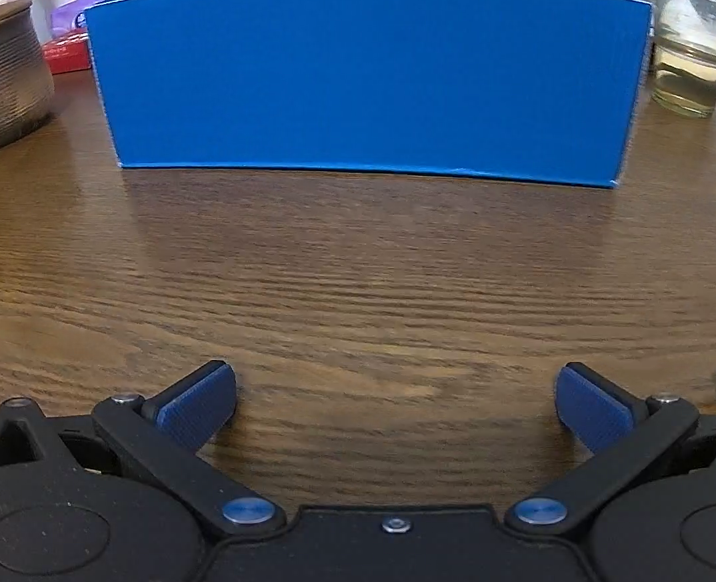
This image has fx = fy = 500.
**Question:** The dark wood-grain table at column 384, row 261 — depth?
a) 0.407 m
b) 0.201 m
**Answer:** b)

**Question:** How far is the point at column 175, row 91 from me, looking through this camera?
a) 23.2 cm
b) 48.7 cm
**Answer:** a)

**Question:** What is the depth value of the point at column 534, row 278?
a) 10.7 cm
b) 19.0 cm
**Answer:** b)

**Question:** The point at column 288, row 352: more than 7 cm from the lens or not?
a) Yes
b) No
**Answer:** a)

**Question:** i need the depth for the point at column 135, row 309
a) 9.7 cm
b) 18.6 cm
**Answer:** b)

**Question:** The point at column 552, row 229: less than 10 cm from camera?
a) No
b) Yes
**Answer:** a)

